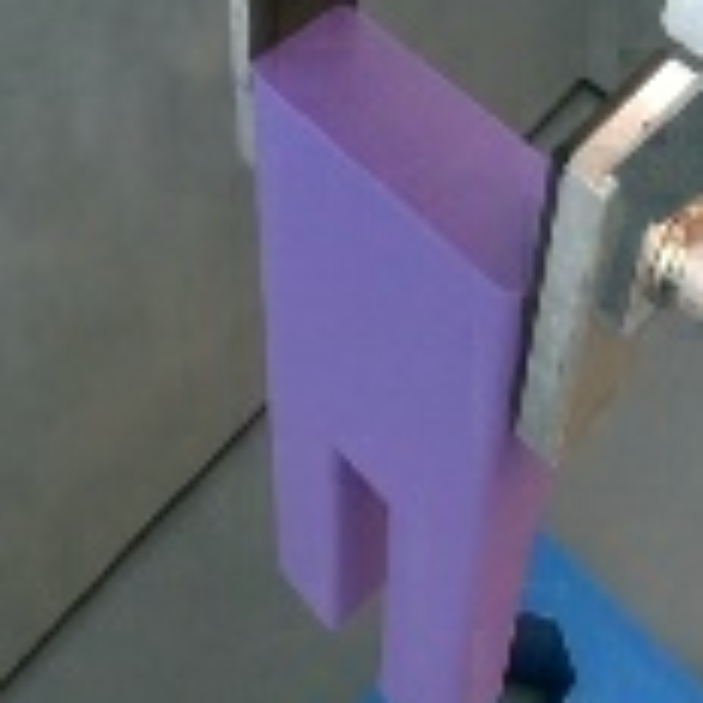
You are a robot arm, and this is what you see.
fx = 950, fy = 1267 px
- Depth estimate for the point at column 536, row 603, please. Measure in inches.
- Somewhere near 16.4 inches.
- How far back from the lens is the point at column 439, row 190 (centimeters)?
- Estimated at 13.5 centimeters.
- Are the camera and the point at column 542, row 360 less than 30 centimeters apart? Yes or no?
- Yes
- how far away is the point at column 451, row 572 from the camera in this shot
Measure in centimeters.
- Its depth is about 16.3 centimeters.
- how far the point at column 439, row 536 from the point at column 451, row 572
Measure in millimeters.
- It comes to 6 millimeters.
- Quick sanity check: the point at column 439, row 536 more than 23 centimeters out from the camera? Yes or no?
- No
